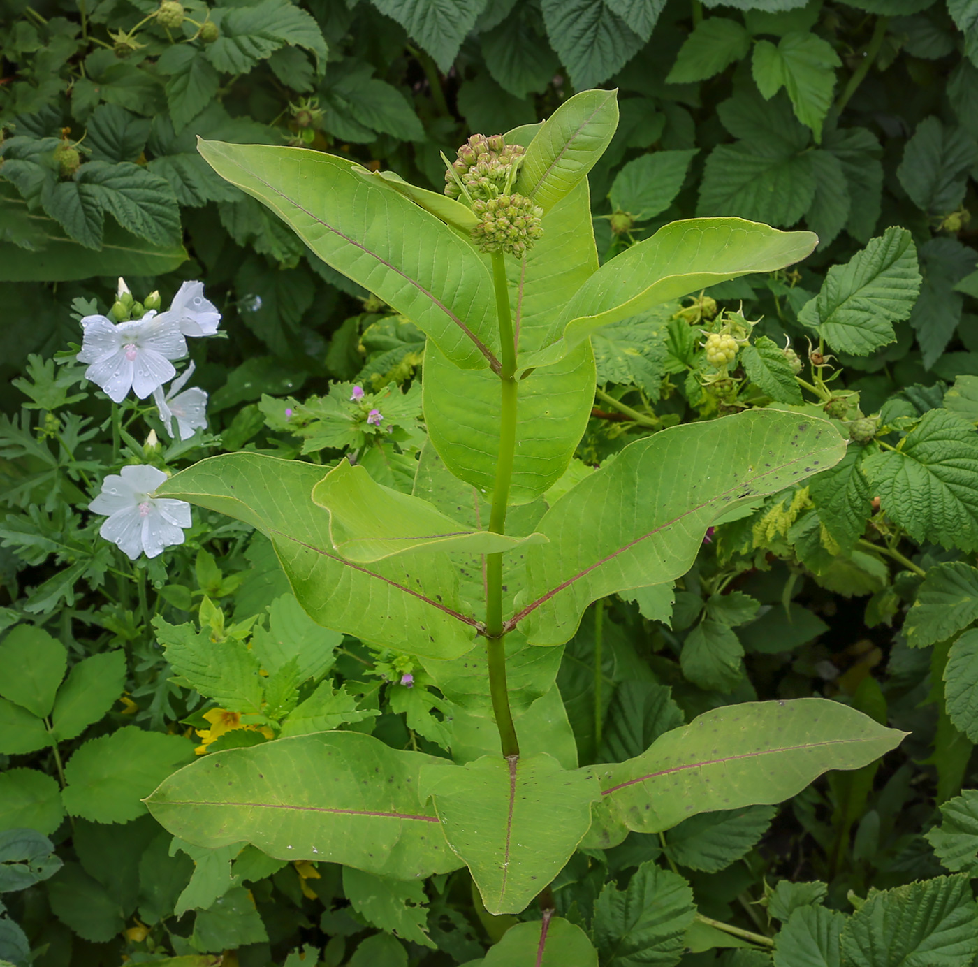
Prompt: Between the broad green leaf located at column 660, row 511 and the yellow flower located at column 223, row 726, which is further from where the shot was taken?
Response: The yellow flower.

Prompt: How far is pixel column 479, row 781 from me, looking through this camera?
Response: 20.6 in.

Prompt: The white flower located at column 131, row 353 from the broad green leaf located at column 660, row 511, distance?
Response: 12.4 in.

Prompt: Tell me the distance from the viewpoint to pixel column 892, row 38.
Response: 35.7 in.

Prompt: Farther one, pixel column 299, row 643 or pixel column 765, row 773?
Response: Pixel column 299, row 643.

